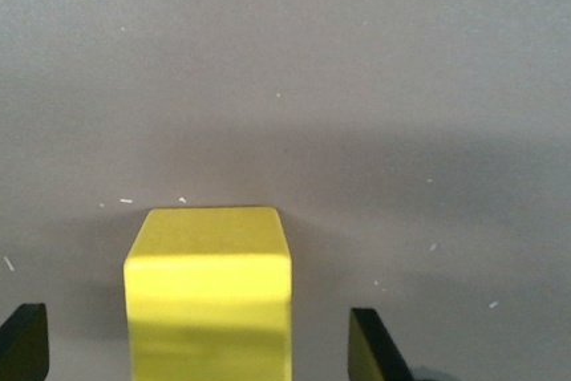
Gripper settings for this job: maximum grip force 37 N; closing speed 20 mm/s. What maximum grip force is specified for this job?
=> The maximum grip force is 37 N.
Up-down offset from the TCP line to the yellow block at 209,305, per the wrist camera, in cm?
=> 0.8 centimeters up.
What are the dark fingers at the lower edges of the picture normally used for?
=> Grasping and holding objects.
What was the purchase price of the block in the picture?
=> The photo cannot show its price.
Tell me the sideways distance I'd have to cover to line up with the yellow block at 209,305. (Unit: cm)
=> 0.2 centimeters to the right.
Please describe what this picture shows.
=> A yellow block with rounded edges rests on a plain grey surface scattered with small pale specks, with dark gripper fingers visible at the lower edges.
